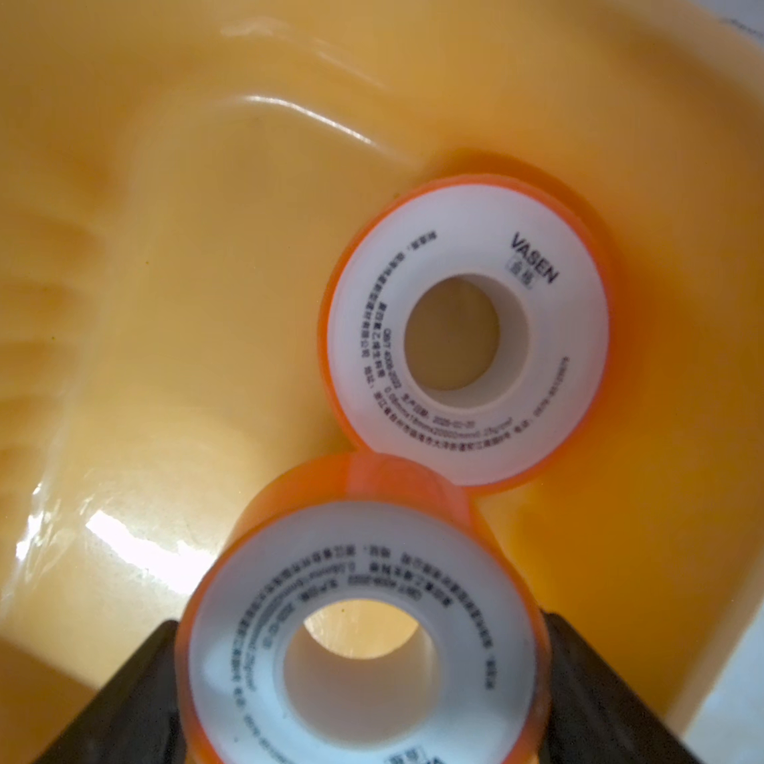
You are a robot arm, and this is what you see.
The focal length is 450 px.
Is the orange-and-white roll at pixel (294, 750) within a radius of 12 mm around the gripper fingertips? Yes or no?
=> no
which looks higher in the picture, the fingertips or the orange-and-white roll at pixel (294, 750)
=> the fingertips
